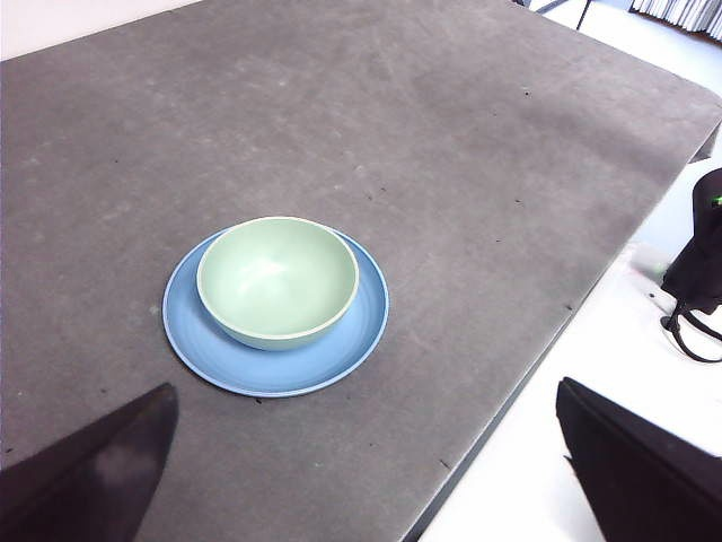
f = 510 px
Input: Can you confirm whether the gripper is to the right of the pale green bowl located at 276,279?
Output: yes
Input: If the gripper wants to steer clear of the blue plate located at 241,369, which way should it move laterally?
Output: right
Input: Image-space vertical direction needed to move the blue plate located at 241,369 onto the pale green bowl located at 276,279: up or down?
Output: up
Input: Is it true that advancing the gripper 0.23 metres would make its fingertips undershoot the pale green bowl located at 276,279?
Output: yes
